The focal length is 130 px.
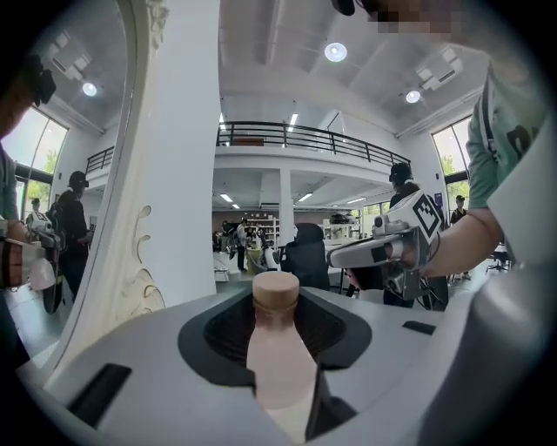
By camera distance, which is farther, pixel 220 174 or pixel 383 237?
pixel 220 174

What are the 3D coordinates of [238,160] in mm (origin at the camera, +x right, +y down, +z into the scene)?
(-755, -1247, 2434)

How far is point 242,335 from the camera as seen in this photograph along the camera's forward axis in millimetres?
77

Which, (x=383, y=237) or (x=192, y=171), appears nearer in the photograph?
(x=383, y=237)

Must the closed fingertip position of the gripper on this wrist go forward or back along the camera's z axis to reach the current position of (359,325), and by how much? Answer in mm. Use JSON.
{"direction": "back", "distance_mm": 63}

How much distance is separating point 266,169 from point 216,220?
397.8cm

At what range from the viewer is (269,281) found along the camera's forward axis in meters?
0.096

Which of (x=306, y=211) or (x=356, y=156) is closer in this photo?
(x=356, y=156)

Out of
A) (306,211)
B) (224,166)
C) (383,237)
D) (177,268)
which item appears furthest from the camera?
(306,211)

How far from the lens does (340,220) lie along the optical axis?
2.939m

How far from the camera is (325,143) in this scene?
295.5cm

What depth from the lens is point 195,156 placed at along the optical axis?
0.466 m

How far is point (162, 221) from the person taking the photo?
270 millimetres

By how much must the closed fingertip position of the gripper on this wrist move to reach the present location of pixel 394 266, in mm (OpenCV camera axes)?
(175, 14, 49)

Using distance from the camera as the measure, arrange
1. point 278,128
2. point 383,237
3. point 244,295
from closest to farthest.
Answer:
point 244,295 → point 383,237 → point 278,128

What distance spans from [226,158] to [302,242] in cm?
235.6

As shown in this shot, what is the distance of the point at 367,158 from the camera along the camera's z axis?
10.399 ft

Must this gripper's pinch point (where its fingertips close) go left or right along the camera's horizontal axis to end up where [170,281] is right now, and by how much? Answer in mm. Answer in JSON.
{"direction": "left", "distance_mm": 293}

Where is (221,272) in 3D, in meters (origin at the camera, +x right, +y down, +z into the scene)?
(-1.171, 1.044, 2.584)

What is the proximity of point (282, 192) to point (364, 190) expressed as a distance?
3.268 meters

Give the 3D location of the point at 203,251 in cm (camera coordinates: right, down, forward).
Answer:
(-36.1, 13.9, 59.2)

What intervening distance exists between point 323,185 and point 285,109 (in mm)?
2758

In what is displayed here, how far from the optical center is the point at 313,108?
332.9 centimetres

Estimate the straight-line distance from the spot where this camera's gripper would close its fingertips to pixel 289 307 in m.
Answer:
0.023

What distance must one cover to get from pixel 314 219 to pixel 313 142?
3.238 metres

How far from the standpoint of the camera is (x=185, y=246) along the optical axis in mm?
402

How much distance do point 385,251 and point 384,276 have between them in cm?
6.4
